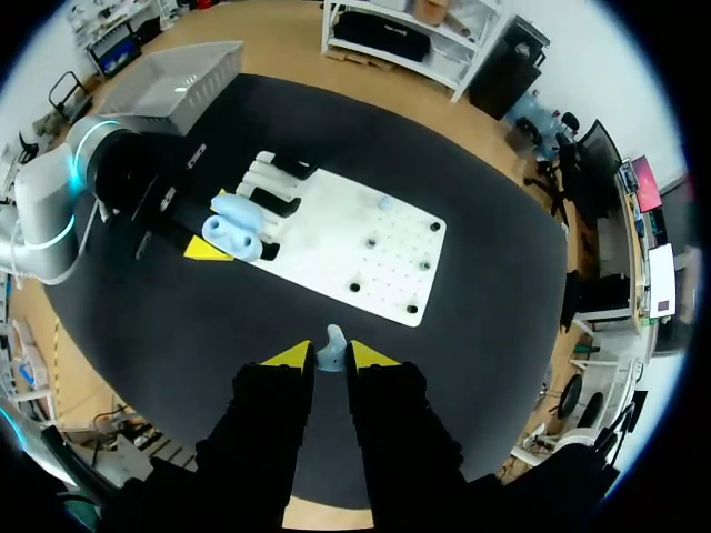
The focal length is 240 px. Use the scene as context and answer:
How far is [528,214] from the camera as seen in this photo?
353 millimetres

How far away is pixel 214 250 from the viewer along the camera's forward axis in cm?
17.6

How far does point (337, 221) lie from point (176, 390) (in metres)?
0.34

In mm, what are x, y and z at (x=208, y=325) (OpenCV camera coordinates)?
(-173, 88, 266)

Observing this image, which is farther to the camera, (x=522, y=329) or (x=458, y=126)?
(x=458, y=126)

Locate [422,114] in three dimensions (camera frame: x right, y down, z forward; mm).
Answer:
(554, -969, 1293)

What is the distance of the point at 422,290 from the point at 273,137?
0.32 metres

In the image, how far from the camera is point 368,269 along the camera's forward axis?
295 mm

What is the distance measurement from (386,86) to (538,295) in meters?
1.65

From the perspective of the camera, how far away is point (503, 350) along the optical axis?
0.967 feet

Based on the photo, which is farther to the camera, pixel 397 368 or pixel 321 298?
pixel 321 298

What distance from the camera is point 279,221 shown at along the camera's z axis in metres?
0.29

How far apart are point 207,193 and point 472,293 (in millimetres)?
420

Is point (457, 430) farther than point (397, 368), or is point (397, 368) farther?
point (457, 430)

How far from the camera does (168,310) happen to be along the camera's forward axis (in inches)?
10.26

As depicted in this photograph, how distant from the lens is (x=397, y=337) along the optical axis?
287 mm

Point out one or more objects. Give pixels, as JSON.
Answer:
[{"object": "small light blue earbud", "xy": [329, 345]}]

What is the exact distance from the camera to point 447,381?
280 millimetres
